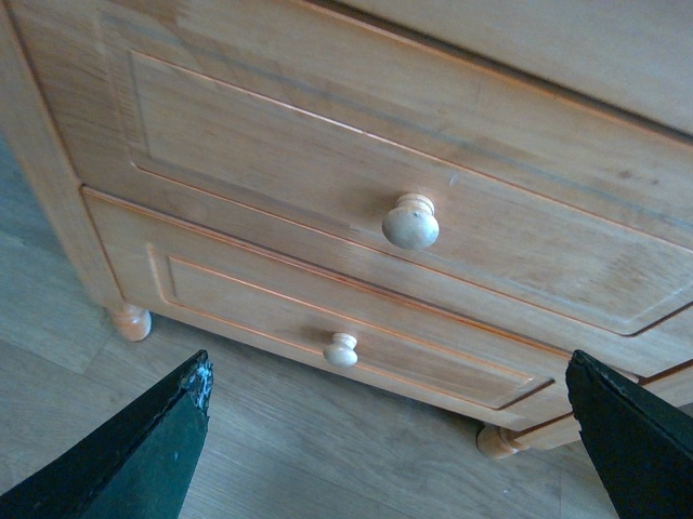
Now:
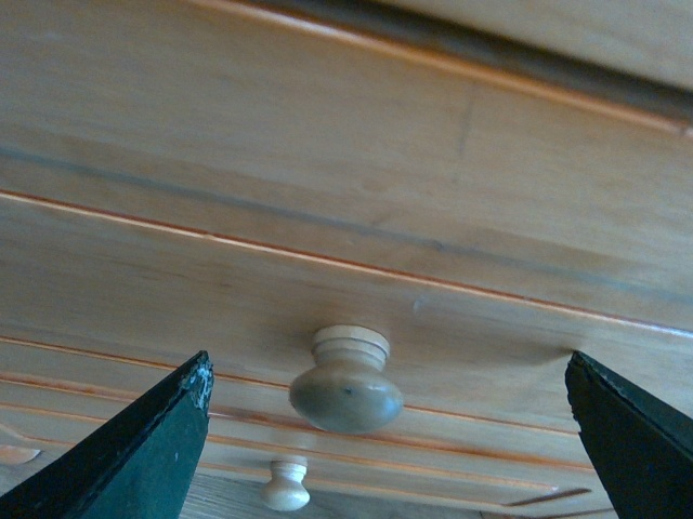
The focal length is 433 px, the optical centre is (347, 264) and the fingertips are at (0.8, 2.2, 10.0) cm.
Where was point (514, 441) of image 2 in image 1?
[500, 312]
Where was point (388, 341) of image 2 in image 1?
[434, 206]
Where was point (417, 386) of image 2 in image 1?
[445, 248]
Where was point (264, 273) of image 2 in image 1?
[383, 155]
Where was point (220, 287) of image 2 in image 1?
[359, 163]
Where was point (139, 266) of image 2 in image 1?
[324, 146]
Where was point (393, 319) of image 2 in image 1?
[439, 190]
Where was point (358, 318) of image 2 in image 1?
[421, 188]
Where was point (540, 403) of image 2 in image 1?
[514, 268]
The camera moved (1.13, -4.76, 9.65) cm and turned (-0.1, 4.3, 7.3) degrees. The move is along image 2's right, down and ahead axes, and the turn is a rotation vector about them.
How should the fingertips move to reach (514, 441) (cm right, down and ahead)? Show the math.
Match in image 1: (500, 312)
Lens distortion: small
With the camera's turn undone = (500, 312) rotated by (0.1, -4.3, -7.3) degrees = (469, 293)
Shift in y = 293 − 441 = -148 px
Pixels from centre = 293 − 264 = 29 px
Depth = (focal length × move down − pixels from centre × move ahead) ÷ shift = (433 × (-4.76) − 29 × 9.65) ÷ (-148) = (-2061.08 − 279.85) ÷ (-148) = -2340.93 ÷ (-148) = 15.8 cm
Right of the camera ≈ 6.2 cm
Down from the camera ≈ 6.6 cm
Offset = (right, down, depth) − fingertips = (6.2, 6.6, 15.8) − (0.8, 2.2, 10.0) = (5.4, 4.4, 5.8) cm
Between the fingers? no
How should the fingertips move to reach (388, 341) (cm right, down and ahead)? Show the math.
Match in image 1: (434, 206)
Lens distortion: small
With the camera's turn undone = (434, 206) rotated by (0.1, -4.3, -7.3) degrees = (393, 197)
Shift in y = 197 − 341 = -144 px
Pixels from centre = 197 − 264 = -67 px
Depth = (focal length × move down − pixels from centre × move ahead) ÷ shift = (433 × (-4.76) − (-67) × 9.65) ÷ (-144) = (-2061.08 − (-646.55)) ÷ (-144) = -1414.53 ÷ (-144) = 9.8 cm
Right of the camera = (x − centre x) × depth ÷ focal length = (388 − 347) × 9.8 ÷ 433 = 0.9 cm
Down from the camera = (y − centre y) × depth ÷ focal length = (341 − 264) × 9.8 ÷ 433 = 1.7 cm
Offset = (right, down, depth) − fingertips = (0.9, 1.7, 9.8) − (0.8, 2.2, 10.0) = (0.1, -0.5, -0.2) cm
Between the fingers? yes
